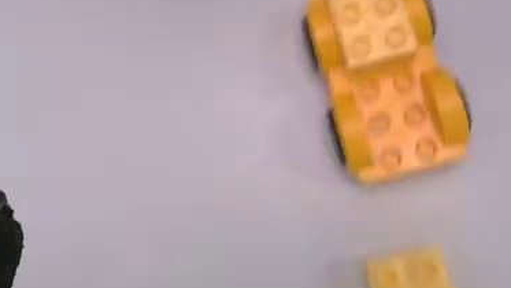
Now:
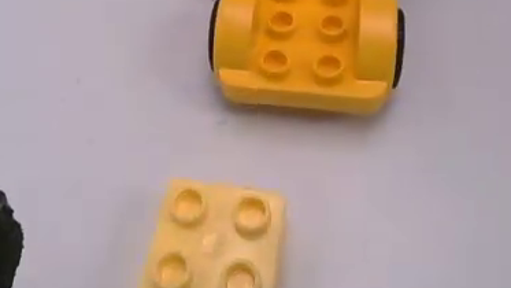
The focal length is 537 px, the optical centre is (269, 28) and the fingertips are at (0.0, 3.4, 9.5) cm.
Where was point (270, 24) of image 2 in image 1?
[375, 125]
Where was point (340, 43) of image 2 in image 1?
[424, 121]
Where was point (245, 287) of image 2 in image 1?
out of view
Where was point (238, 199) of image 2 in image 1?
[417, 266]
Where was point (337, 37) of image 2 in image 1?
[421, 118]
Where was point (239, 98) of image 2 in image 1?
[371, 184]
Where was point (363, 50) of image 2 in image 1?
[445, 123]
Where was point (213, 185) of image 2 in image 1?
[396, 262]
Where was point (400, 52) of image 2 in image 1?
[468, 113]
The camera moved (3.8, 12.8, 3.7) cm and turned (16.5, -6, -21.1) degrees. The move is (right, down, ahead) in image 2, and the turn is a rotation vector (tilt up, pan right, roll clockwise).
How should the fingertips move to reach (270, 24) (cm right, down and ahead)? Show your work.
Match in image 1: (375, 125)
Lens distortion: small
Corrected for the turn = (375, 125) rotated by (-16.5, 6, 21.1) degrees = (370, 349)
Shift in y = 349 - 24 = 325 px
Pixels from centre = 349 - 28 = 321 px
Depth = (focal length * move down - pixels from centre * move ahead) / shift = (537 * 12.8 - 321 * 3.7) / 325 = (6873.6 - 1187.7) / 325 = 5685.9 / 325 = 17.5 cm
Right of the camera = (x - centre x) * depth / focal length = (270 - 269) * 17.5 / 537 = 0.0 cm
Down from the camera = (y - centre y) * depth / focal length = (24 - 28) * 17.5 / 537 = -0.1 cm
From the fingertips = (right, down, depth) - fingertips = (0.0, -0.1, 17.5) - (0.0, 3.4, 9.5) = (0.0, -3.5, 8.0) cm
Between the fingers? no
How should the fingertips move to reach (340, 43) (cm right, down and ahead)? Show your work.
Match in image 1: (424, 121)
Lens distortion: small
Corrected for the turn = (424, 121) rotated by (-16.5, 6, 21.1) degrees = (426, 369)
Shift in y = 369 - 43 = 326 px
Pixels from centre = 369 - 28 = 341 px
Depth = (focal length * move down - pixels from centre * move ahead) / shift = (537 * 12.8 - 341 * 3.7) / 326 = (6873.6 - 1261.7) / 326 = 5611.9 / 326 = 17.2 cm
Right of the camera = (x - centre x) * depth / focal length = (340 - 269) * 17.2 / 537 = 2.3 cm
Down from the camera = (y - centre y) * depth / focal length = (43 - 28) * 17.2 / 537 = 0.5 cm
From the fingertips = (right, down, depth) - fingertips = (2.3, 0.5, 17.2) - (0.0, 3.4, 9.5) = (2.3, -2.9, 7.7) cm
Between the fingers? no
